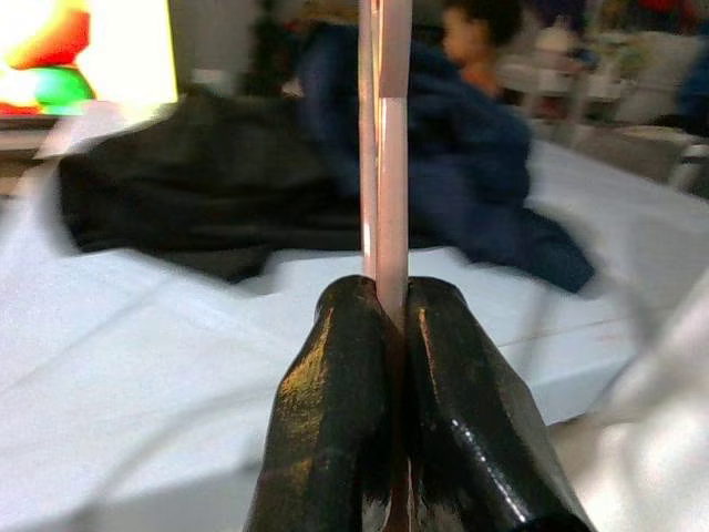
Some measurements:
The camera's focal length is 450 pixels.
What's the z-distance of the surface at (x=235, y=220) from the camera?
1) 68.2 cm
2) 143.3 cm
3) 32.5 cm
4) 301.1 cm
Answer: 3) 32.5 cm
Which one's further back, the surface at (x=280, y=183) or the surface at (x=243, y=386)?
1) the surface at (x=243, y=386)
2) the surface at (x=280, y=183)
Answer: 2) the surface at (x=280, y=183)
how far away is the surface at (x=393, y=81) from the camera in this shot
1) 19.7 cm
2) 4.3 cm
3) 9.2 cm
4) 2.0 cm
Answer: 3) 9.2 cm
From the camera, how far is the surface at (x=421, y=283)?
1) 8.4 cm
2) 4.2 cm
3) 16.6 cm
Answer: 1) 8.4 cm
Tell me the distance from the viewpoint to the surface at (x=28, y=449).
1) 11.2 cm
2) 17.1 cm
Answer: 2) 17.1 cm
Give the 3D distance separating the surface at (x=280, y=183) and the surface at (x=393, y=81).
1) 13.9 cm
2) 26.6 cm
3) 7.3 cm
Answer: 2) 26.6 cm
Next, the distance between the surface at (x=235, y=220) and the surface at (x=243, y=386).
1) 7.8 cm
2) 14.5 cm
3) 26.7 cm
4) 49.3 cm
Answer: 2) 14.5 cm
